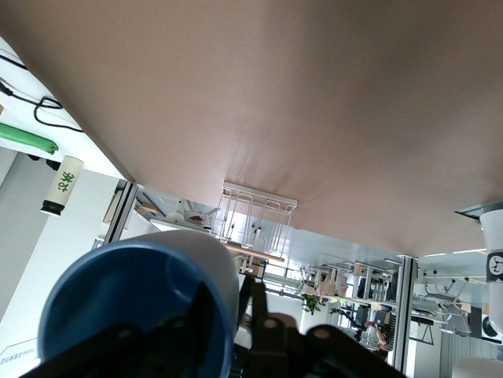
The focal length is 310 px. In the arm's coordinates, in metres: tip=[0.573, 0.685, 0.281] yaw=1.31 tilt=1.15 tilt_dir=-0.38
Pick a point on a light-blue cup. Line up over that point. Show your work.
Light-blue cup: at (140, 281)
Where the gripper would land: (234, 297)
Gap right in the image ≈ -0.061 m
Gap up in the image ≈ -0.026 m (measured parallel to the ground, though from here the point appears above the landing spot)
Image right, in the arm's axes = (cos(yaw), sin(yaw)) = (cos(1.31), sin(1.31)) = (0.258, 0.966)
Image up, in the arm's axes = (-sin(yaw), cos(yaw)) = (-0.966, 0.258)
Move = gap right * image right + gap up * image up = -0.061 * (0.258, 0.966) + (-0.026) * (-0.966, 0.258) = (0.009, -0.066) m
Goal = tip + move = (0.573, 0.685) + (0.009, -0.066) = (0.582, 0.619) m
Distance to move = sqrt(0.009^2 + (-0.066)^2) = 0.067 m
Lined up already (within 0.02 m)? 0.067 >= 0.02, so no
